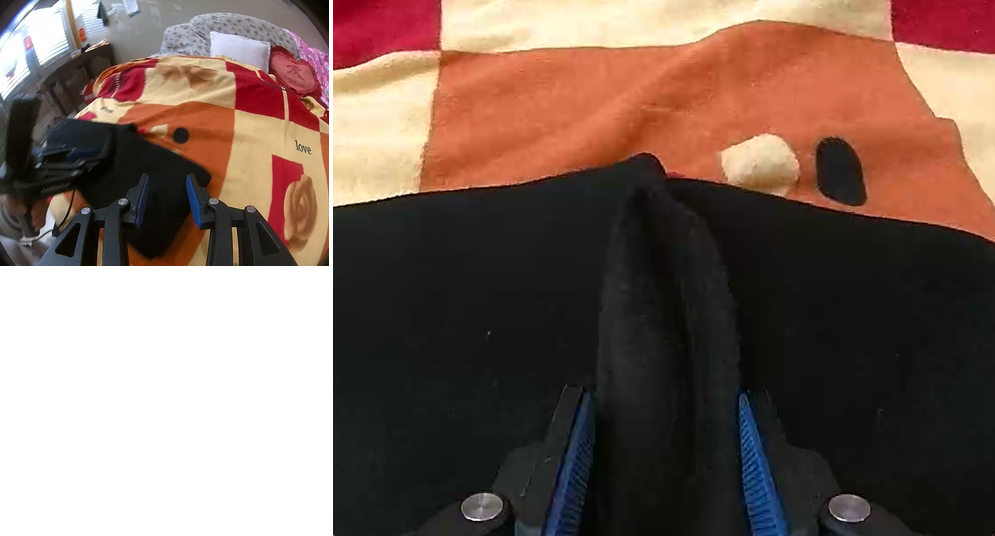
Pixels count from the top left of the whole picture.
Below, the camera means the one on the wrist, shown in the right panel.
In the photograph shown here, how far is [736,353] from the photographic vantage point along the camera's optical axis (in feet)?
0.391

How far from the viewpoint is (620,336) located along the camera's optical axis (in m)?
0.125

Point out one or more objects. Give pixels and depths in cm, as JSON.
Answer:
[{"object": "black cloth", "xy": [666, 318], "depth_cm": 12.4}]

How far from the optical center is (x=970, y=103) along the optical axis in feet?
0.918

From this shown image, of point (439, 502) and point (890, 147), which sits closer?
point (439, 502)

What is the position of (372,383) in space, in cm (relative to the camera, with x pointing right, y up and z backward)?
(-7.1, -2.8, -11.9)

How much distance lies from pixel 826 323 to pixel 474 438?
0.089 meters

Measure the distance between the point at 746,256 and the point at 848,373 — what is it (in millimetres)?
39

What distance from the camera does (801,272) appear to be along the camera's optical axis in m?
0.136

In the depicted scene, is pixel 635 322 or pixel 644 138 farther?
pixel 644 138

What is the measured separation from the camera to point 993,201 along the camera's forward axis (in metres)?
0.232

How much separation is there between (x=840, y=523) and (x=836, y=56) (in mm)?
255

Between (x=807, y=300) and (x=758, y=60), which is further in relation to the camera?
(x=758, y=60)

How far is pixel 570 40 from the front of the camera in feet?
0.802

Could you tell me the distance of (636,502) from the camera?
0.354 ft

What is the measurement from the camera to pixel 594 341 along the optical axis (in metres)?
0.132

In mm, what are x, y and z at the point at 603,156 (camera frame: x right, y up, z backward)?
(-22, 41, -198)

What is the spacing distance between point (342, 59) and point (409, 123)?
0.203ft
